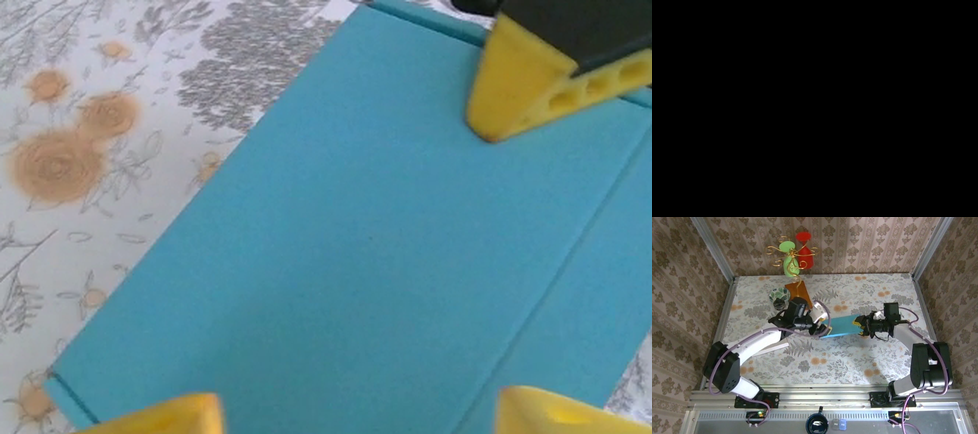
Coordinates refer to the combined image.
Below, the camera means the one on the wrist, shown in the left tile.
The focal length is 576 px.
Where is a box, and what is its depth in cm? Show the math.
Pixel: (389, 283)
Opposite edges: (214, 177), (587, 402)
Size in the image = √((587 − 214)² + (402 − 177)²) = 436 px
Physical size ≈ 14.3 cm
Distance from the camera = focal length × physical size ÷ size in the image = 576 × 14.3 ÷ 436 = 18.9 cm
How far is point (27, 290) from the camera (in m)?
0.262
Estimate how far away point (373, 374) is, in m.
0.166
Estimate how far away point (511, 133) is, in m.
0.192
